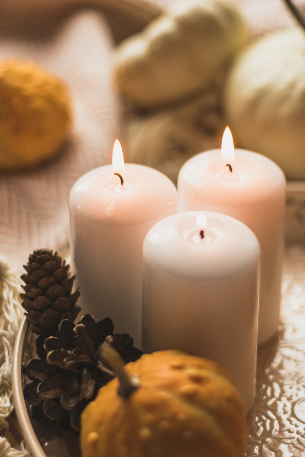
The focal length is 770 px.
Please work out how wide the small pine cone at <48, 292> is. Roughly is fine. Write numbers in words.
=> four centimetres
Please tell me how long the brown pine cone at <73, 369> is. Roughly is fine. Write numbers in words.
=> seven centimetres
Depth reading at the brown pine cone at <73, 369>? Roughly is fine. Write numbers in words.
=> forty-three centimetres
which one closer to camera, the white pillar candle at <243, 205> or the pumpkin stem at <119, 370>?
=> the pumpkin stem
Planning a pinch grasp: is the white pillar candle at <243, 205> narrower than the 4 centimetres finger gap? (yes/no)
=> no
Ignoring perspective, which is bigger, the white pillar candle at <243, 205> or the lit candle flame at <227, 147>?
=> the white pillar candle
I need the length of the small pine cone at <48, 292>. Roughly is fine. Write numbers in words.
=> five centimetres
